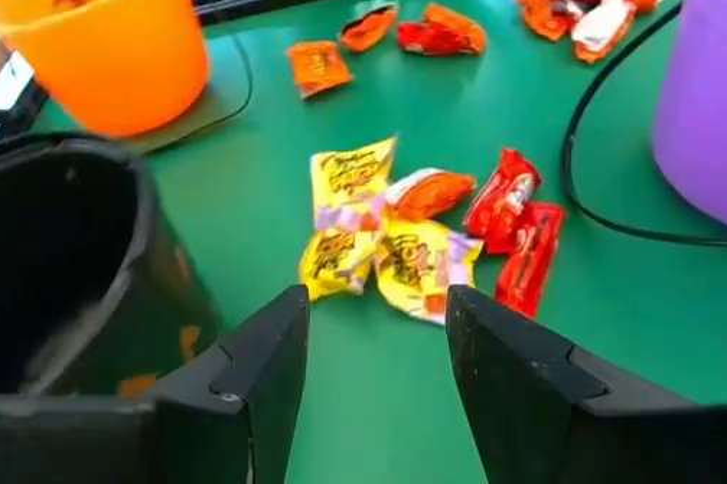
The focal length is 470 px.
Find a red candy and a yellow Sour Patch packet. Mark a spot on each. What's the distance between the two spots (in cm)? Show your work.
Red candy: pixel (498, 203), depth ~ 29.4 cm
Yellow Sour Patch packet: pixel (335, 267), depth ~ 27.8 cm
Offset in the image plane ~ 11.0 cm
Depth offset = 29.4 - 27.8 = 1.6 cm
Straight-line distance = sqrt(offset in the image plane**2 + depth offset**2) = sqrt(11.0**2 + 1.6**2) = 11.1 cm
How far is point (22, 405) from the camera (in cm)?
3.7
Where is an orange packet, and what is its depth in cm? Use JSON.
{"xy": [319, 66], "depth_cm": 44.4}
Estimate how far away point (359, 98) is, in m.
0.428
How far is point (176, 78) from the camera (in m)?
0.434
